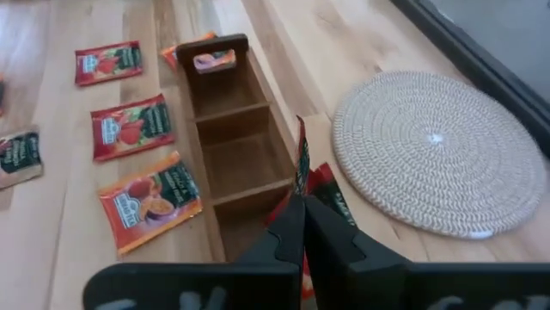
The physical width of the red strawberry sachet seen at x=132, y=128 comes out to 73 mm.
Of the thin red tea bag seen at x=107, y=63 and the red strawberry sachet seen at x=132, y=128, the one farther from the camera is the thin red tea bag.
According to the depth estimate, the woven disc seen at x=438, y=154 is 266 mm from the camera.
